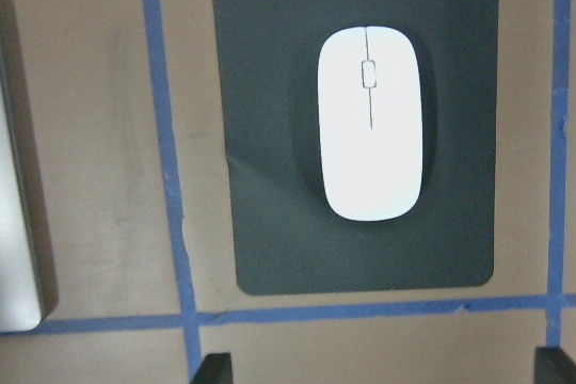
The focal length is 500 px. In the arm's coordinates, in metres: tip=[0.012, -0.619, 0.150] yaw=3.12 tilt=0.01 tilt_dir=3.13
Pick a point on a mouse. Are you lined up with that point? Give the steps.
Mouse: pixel (368, 74)
Spot straight below the gripper: (359, 244)
Offset right in the picture ≈ 0.006 m
Offset up in the picture ≈ 0.105 m
Picture right, in the arm's axes = (cos(yaw), sin(yaw)) = (cos(3.12), sin(3.12)) = (-1.000, 0.022)
Picture up, in the arm's axes = (-sin(yaw), cos(yaw)) = (-0.022, -1.000)
Move = offset right * picture right + offset up * picture up = 0.006 * (-1.000, 0.022) + 0.105 * (-0.022, -1.000) = (-0.008, -0.105) m
Target = tip + move = (0.012, -0.619) + (-0.008, -0.105) = (0.004, -0.724) m
Length of the move = sqrt((-0.008)^2 + (-0.105)^2) = 0.105 m
Lined up (within 0.02 m)? 0.105 >= 0.02, so no
